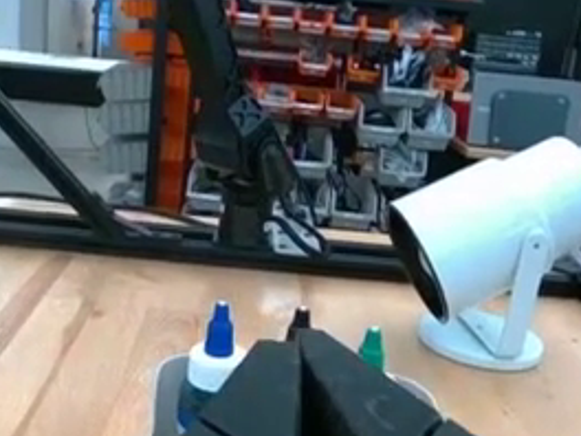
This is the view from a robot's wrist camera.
### Which object has the greater depth, the point at column 417, row 366 or the point at column 289, row 20?
The point at column 289, row 20 lies farther out.

### What distance is the point at column 172, row 247 from the camera at?
I'd estimate 0.751 metres.

### What's the camera depth reading for the point at column 254, row 329?
Maybe 0.613 metres.

### quick q: the point at column 430, row 415 under 0.04 metres from the cam?
no

### If I'm looking through this camera, how far away is the point at column 337, row 1?
Its depth is about 2.277 metres.

### Tell me how far into the scene the point at column 64, row 133 sits, measured from the camera.
Its depth is about 3.533 metres.

